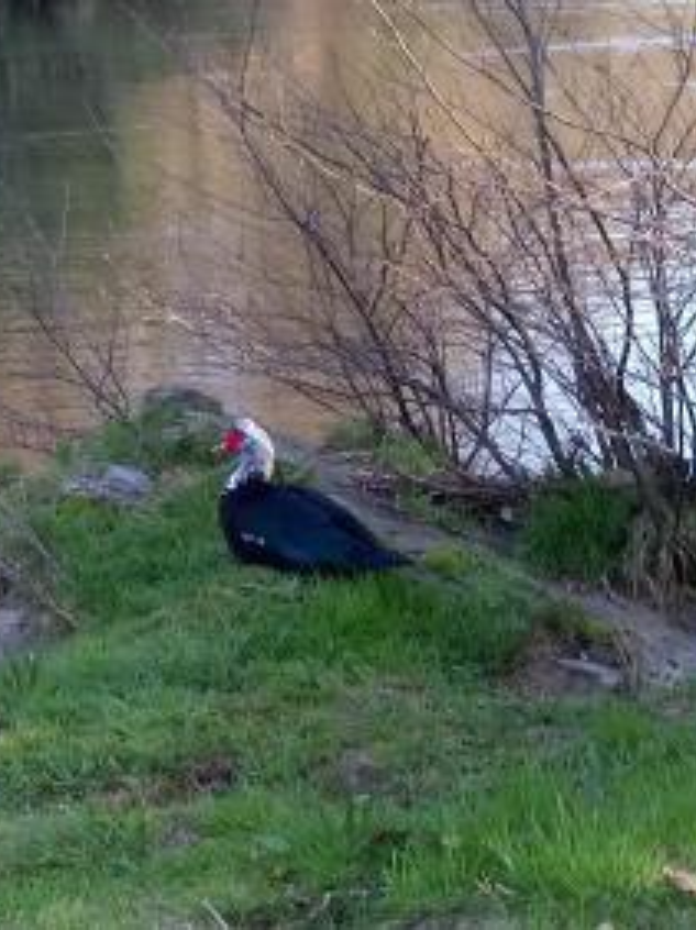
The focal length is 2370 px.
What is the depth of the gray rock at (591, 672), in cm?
832.0
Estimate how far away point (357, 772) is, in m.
7.250
